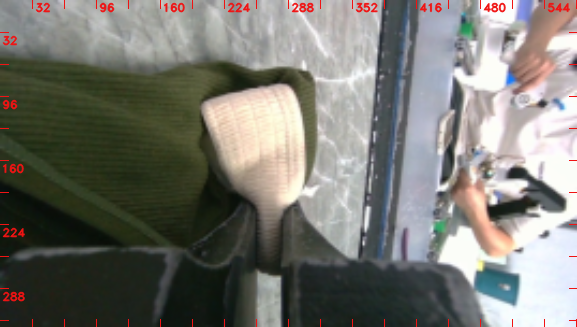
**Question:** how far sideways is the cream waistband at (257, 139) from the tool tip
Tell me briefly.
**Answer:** 6 mm to the left or so.

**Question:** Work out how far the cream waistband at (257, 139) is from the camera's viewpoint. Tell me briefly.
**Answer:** It's roughly 115 mm from the lens.

